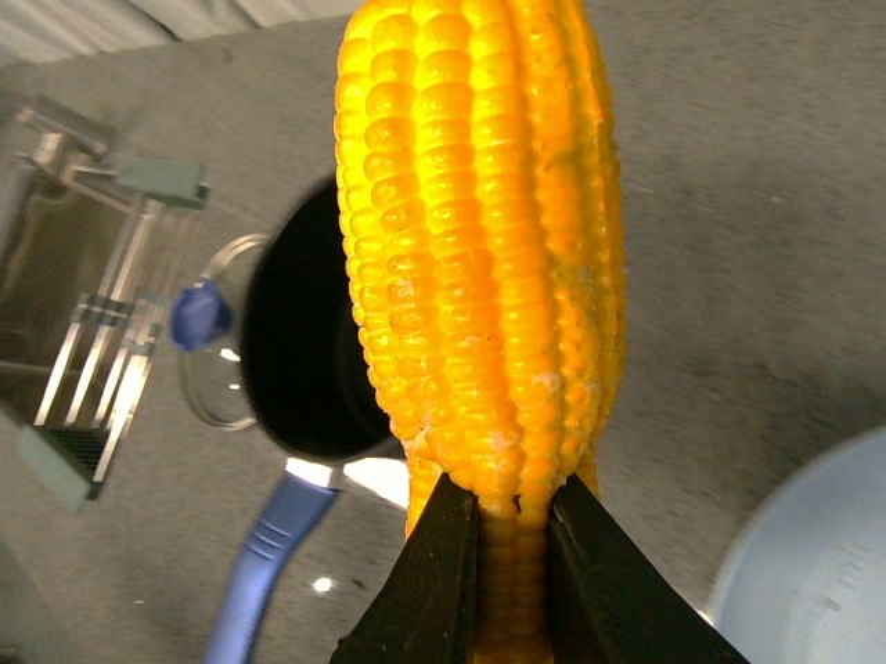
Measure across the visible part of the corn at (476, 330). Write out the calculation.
True size: about 4.3 cm
Edge pixels: (360, 336), (623, 324)
Apparent size = sqrt((623 - 360)^2 + (336 - 324)^2) = 263 px
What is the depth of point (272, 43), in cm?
58.0
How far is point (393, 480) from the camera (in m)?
0.367
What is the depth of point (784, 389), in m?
0.254
